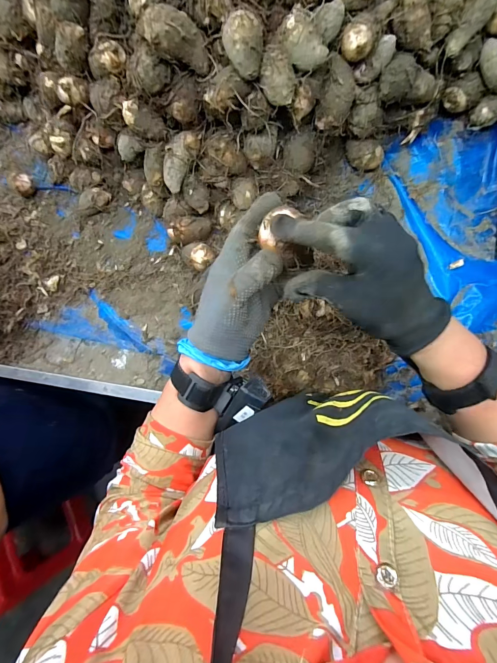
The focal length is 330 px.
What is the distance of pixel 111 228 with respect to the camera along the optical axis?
1.861ft

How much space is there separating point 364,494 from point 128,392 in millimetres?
405

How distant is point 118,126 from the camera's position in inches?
18.22

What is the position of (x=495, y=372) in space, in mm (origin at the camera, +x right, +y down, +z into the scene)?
(202, 34, 269)

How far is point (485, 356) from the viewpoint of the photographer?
272 mm

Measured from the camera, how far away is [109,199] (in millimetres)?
556

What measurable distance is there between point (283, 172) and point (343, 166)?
0.115 m

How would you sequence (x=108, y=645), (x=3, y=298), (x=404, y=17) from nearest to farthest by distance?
(x=108, y=645)
(x=404, y=17)
(x=3, y=298)

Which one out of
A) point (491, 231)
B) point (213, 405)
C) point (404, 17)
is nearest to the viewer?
point (213, 405)

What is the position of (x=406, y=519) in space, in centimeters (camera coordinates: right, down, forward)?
(10.1, 11.9, 20.8)

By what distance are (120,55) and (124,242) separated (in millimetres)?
250

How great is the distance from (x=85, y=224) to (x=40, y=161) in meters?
0.163

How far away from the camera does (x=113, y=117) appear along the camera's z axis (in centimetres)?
45.0

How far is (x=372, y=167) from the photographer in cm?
49.0

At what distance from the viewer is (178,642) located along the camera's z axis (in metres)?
0.161

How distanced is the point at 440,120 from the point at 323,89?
0.223 metres

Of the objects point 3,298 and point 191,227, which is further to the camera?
point 3,298

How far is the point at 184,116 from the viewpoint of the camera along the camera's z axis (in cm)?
41.9

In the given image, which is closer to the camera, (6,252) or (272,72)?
(272,72)

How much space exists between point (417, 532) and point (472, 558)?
2.9 centimetres

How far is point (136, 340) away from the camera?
1.778 ft

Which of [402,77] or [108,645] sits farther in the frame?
[402,77]

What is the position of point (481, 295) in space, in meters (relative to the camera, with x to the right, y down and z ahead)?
(0.333, -0.052, 0.468)
